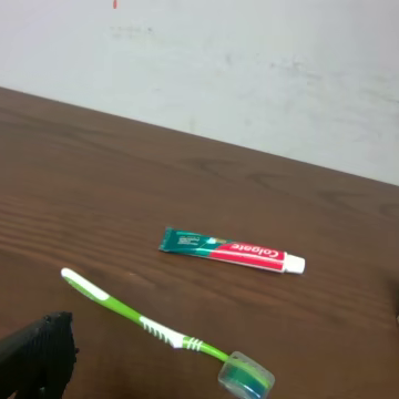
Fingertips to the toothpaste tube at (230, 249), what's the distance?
The separation between the fingertips and the toothpaste tube at (230, 249) measures 27.0 cm.
